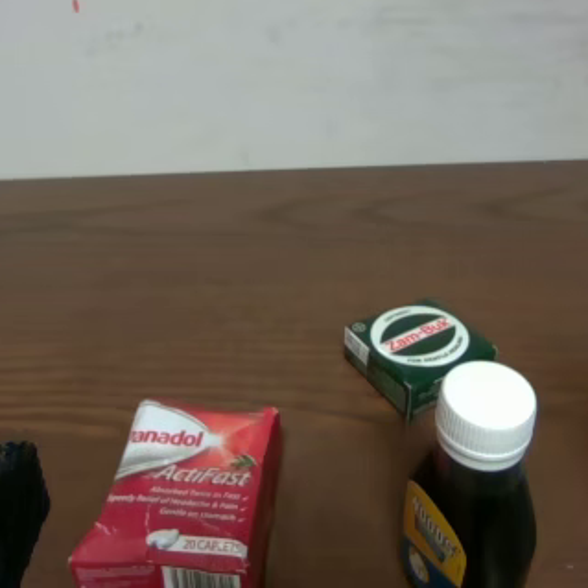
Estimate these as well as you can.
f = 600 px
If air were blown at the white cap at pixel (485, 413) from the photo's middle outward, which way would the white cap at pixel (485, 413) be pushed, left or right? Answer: right
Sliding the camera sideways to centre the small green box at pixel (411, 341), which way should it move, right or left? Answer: right
